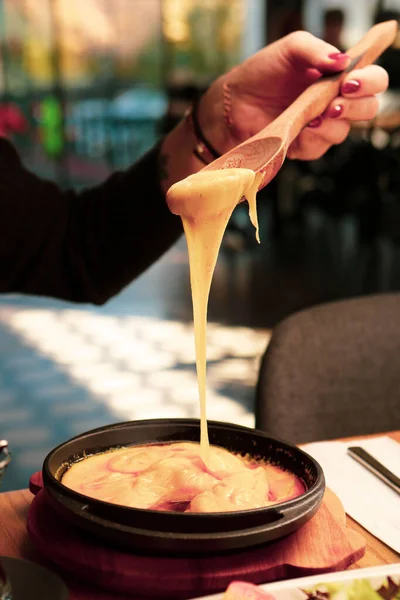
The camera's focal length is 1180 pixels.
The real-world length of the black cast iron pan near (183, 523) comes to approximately 165 millimetres.
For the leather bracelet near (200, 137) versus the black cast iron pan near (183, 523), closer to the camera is the black cast iron pan.
